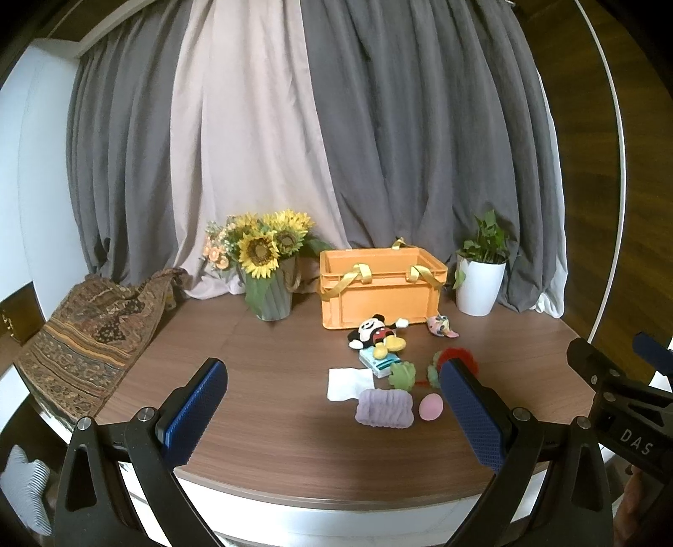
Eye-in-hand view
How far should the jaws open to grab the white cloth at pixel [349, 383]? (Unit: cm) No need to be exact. ~8 centimeters
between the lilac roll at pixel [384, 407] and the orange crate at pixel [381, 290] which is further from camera The orange crate
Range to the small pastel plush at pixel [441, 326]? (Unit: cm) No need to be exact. ~54 centimeters
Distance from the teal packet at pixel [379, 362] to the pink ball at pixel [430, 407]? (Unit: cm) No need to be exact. ~13 centimeters
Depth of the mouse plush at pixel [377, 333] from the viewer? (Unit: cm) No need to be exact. ~48 centimeters
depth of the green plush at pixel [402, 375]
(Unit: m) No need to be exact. ~0.40 meters
